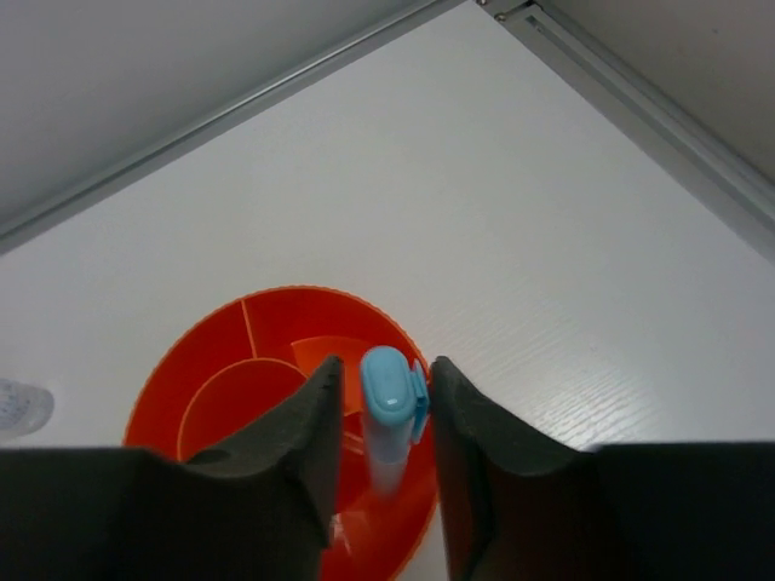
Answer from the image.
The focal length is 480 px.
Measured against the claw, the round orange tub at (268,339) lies left.
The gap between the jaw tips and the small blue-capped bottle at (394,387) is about twenty-one millimetres.
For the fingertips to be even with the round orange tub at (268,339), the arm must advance seventy millimetres.
